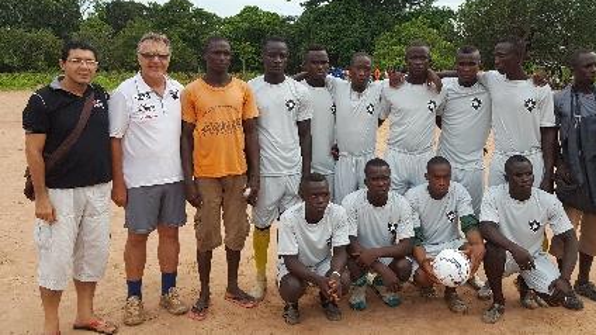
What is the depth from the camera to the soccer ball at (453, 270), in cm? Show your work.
Edges: (431, 268), (470, 268)
Actual size across the view ≈ 30.1 cm
Size in the image = 470 - 431 = 39 px
Focal length ≈ 600 px
Distance from the camera = focal length * actual size / size in the image = 600 * 30.1 / 39 = 463.1 cm
